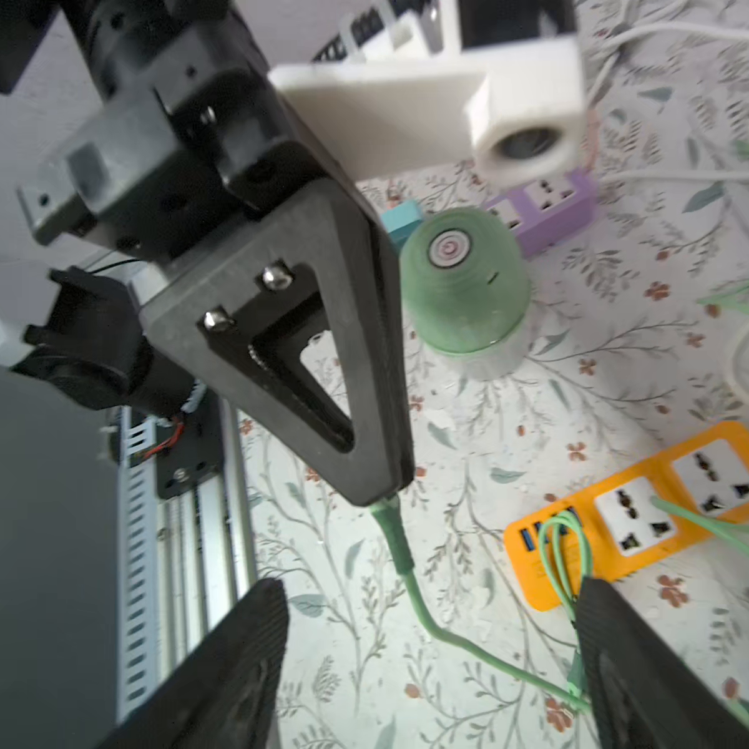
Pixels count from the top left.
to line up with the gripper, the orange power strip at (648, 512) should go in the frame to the left.
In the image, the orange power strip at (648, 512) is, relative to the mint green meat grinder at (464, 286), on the right.
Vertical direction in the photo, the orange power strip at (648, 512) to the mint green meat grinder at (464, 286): up.
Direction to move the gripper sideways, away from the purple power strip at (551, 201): left.
